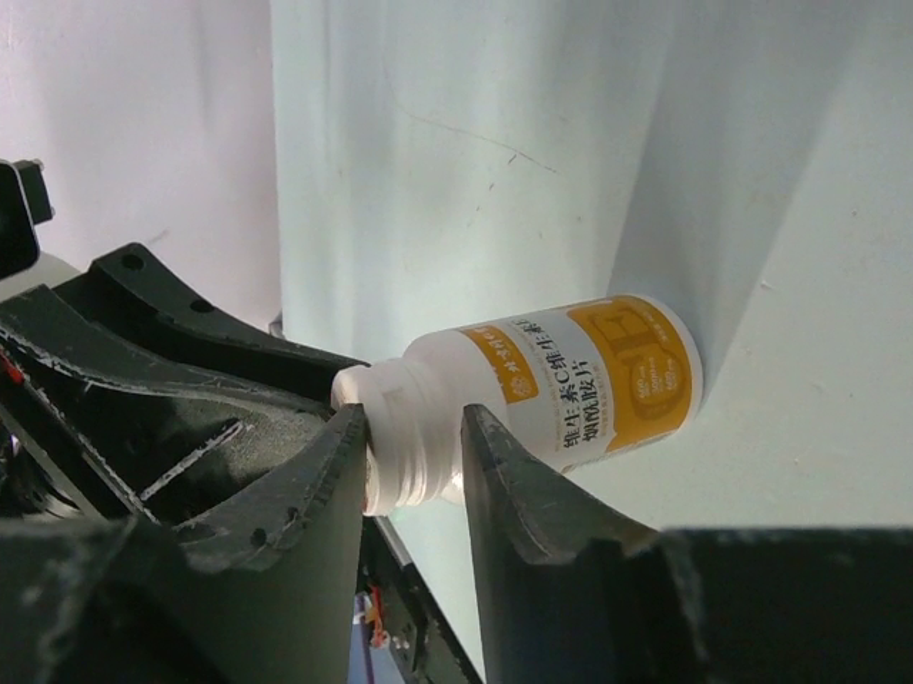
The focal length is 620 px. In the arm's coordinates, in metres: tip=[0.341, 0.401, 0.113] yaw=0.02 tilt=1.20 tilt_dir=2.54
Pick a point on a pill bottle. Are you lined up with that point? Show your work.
Pill bottle: pixel (582, 371)
Where the gripper would land, going straight down: (546, 389)
Error right in the picture: about 0.000 m
Error up in the picture: about 0.003 m
Picture right, in the arm's axes = (cos(yaw), sin(yaw)) = (cos(0.02), sin(0.02)) = (1.000, 0.020)
Picture up, in the arm's axes = (-sin(yaw), cos(yaw)) = (-0.020, 1.000)
Move = error right * picture right + error up * picture up = 0.000 * (1.000, 0.020) + 0.003 * (-0.020, 1.000) = (0.000, 0.003) m
Target = tip + move = (0.341, 0.401) + (0.000, 0.003) = (0.341, 0.404) m
Length of the move = sqrt(0.000^2 + 0.003^2) = 0.003 m
Lined up (within 0.02 m)? 0.003 < 0.02, so yes
